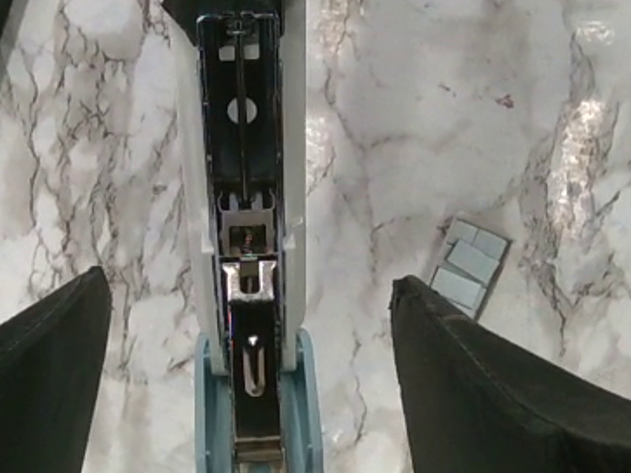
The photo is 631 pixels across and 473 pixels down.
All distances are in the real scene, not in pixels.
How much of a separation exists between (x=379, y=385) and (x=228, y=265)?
205mm

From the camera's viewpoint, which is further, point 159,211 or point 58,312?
point 159,211

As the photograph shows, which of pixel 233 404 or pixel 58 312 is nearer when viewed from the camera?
pixel 58 312

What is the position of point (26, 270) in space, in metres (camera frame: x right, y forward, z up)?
(-0.155, 0.357, -0.018)

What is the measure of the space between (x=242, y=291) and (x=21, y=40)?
286 mm

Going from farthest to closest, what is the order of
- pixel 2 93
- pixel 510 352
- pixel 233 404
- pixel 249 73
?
pixel 2 93 → pixel 233 404 → pixel 249 73 → pixel 510 352

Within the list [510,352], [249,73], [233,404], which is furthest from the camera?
[233,404]

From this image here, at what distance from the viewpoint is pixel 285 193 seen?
0.149m

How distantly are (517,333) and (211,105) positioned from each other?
242mm

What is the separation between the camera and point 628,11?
344 millimetres

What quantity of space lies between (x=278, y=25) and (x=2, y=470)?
9.2 cm

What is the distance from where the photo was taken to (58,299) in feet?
0.406

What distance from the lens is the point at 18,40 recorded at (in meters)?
0.367

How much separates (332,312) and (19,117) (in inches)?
7.91

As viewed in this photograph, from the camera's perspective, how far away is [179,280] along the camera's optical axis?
351 millimetres

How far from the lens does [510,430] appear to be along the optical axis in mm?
77

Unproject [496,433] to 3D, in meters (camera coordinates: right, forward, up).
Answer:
(0.021, 0.082, -0.023)

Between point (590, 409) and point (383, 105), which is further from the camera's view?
point (383, 105)

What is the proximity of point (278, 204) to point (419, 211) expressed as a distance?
0.669 ft

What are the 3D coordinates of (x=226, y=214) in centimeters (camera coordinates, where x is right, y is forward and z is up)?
(-2.0, 15.0, 0.5)

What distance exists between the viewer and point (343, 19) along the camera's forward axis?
1.160 ft

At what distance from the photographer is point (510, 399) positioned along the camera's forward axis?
83mm

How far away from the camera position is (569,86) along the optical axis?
1.126 feet
